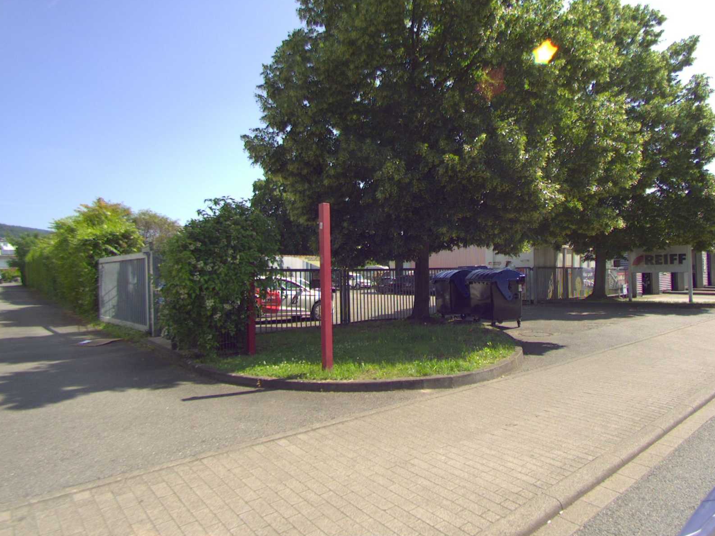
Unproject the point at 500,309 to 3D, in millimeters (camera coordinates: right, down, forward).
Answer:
(3527, 984, 10909)

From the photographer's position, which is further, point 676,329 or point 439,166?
point 676,329

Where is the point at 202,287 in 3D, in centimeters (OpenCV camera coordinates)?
(-228, 28, 671)

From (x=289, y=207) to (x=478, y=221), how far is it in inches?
144

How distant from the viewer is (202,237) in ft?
21.4

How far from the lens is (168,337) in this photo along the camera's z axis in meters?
6.48

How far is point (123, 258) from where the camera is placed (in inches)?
413

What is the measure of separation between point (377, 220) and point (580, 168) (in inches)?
160

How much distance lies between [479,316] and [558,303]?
756 cm

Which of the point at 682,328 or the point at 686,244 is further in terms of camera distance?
the point at 686,244

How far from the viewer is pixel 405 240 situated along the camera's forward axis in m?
8.66

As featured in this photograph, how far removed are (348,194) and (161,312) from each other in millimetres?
5341

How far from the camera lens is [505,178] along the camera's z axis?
7.01m

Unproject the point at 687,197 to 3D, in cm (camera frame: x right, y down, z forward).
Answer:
(1188, -245, 1567)

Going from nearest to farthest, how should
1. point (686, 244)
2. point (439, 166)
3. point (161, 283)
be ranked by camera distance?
point (161, 283) < point (439, 166) < point (686, 244)

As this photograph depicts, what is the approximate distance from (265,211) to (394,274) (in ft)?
20.5

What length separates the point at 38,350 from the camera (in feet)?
26.2

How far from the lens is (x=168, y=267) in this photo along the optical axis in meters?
6.32

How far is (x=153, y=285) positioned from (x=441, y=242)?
6.99 m

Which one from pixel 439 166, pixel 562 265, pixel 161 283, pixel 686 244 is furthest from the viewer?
pixel 562 265

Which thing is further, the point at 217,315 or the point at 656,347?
the point at 656,347

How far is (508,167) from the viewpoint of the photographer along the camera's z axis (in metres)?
7.30

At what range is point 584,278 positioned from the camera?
837 inches
